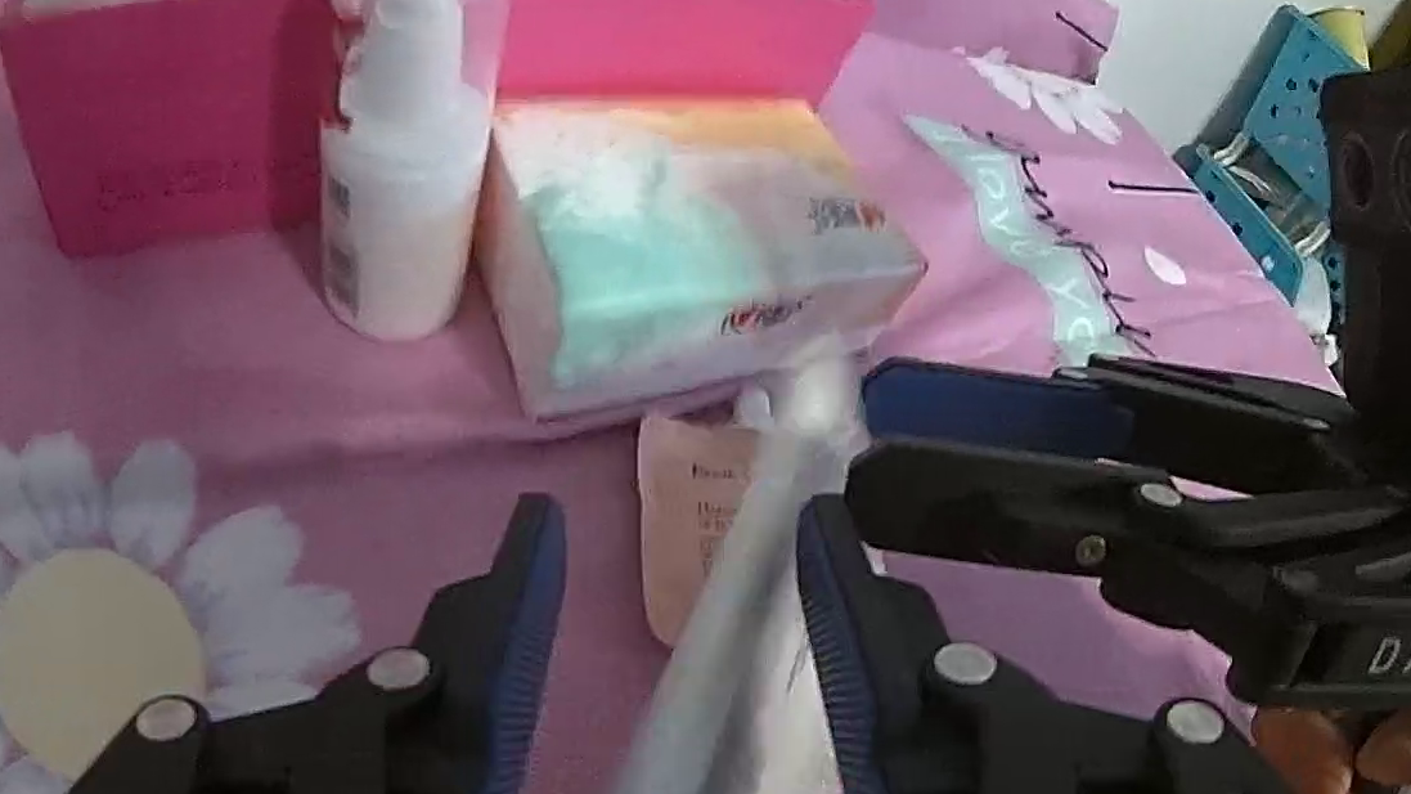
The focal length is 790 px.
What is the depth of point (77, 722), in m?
0.127
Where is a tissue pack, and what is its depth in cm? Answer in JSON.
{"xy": [688, 259], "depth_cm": 20.7}
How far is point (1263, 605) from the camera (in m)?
0.075
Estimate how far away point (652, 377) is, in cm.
22.3
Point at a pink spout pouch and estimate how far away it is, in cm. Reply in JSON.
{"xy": [695, 529], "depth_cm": 21.1}
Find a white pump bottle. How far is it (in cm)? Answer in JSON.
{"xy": [399, 169], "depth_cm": 17.8}
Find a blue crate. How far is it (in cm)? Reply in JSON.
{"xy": [1274, 130], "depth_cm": 70.8}
